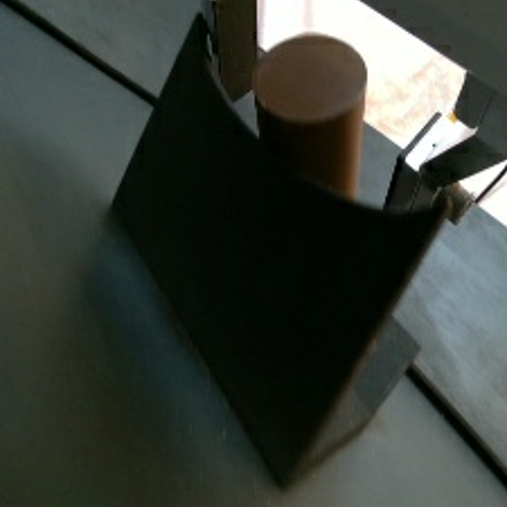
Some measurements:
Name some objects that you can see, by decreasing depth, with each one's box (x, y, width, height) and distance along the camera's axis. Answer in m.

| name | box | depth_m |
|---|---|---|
| brown cylinder | [255, 34, 112, 164] | 0.120 |
| black curved holder | [115, 18, 329, 464] | 0.110 |

